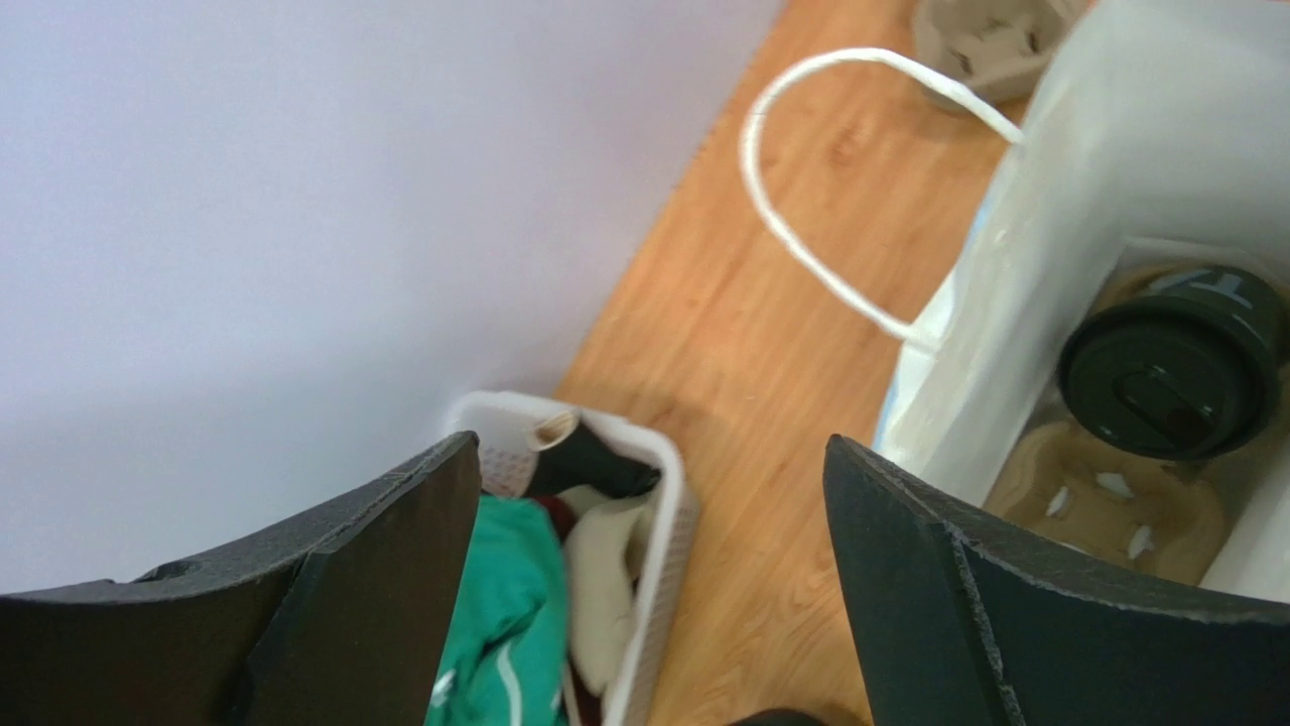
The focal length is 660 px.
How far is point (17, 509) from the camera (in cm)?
41.7
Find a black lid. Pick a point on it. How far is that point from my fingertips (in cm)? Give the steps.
Where the fingertips would meet: pixel (650, 453), depth ≈ 14.9 cm
Black lid: pixel (1174, 371), depth ≈ 31.3 cm
Forward = object depth - fingertip depth = 31.3 - 14.9 = 16.4 cm
Right of the fingertips ≈ 25.2 cm
Down from the fingertips ≈ -1.8 cm
Total distance = √(forward² + right² + down²) = √(16.4² + 25.2² + (-1.8)²) = 30.1 cm
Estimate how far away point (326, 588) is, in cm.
7.8
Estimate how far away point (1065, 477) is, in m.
0.413
